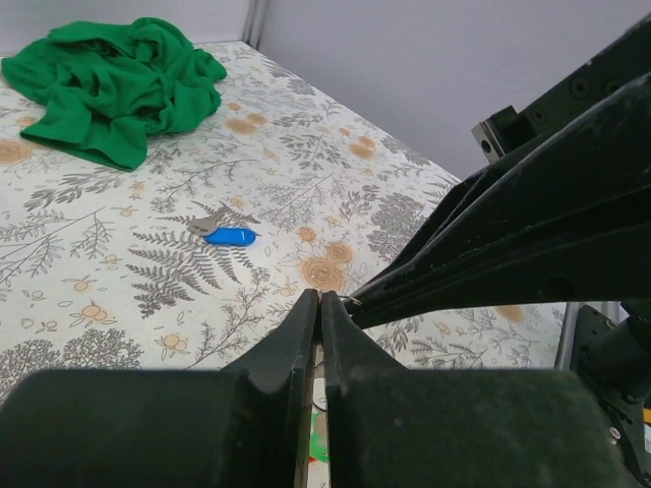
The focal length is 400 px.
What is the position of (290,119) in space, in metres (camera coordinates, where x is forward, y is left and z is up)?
(0.596, 0.057, 0.196)

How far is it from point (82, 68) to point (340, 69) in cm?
44.9

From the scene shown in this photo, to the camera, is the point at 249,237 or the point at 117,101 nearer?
the point at 249,237

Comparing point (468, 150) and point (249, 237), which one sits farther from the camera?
point (468, 150)

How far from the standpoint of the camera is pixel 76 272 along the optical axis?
29.4 cm

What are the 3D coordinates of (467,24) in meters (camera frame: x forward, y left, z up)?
(0.600, -0.214, 0.344)

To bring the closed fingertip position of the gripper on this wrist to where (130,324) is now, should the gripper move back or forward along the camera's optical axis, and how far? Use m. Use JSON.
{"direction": "forward", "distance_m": 0.131}

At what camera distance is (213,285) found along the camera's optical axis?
0.33 meters

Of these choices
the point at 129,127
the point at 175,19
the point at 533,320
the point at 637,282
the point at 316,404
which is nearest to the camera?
the point at 637,282

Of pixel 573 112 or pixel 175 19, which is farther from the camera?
pixel 175 19

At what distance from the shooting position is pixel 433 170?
2.092ft

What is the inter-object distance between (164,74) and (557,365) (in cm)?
55.0

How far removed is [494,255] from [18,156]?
42.0 cm

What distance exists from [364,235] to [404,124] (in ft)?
1.16

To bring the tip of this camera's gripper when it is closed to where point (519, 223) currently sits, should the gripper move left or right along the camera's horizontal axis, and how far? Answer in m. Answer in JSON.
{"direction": "right", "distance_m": 0.057}

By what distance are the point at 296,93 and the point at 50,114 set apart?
0.39 meters

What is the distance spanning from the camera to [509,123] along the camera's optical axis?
0.15 meters

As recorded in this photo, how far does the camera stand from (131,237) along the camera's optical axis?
0.34 m

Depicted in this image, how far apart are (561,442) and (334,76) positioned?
80.2cm

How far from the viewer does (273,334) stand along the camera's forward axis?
100 millimetres

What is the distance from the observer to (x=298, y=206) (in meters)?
0.45

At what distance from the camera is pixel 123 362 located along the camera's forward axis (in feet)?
0.85

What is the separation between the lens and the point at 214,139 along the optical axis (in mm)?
487

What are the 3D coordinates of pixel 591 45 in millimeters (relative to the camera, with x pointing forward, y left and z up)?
(532, -359, 278)

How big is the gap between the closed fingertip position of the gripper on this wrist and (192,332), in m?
0.18

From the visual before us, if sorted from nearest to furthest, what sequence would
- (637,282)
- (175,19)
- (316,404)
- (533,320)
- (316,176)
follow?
(637,282) < (316,404) < (533,320) < (316,176) < (175,19)

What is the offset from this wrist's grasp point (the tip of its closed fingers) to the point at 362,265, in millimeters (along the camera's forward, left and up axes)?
(261, -40, 1)
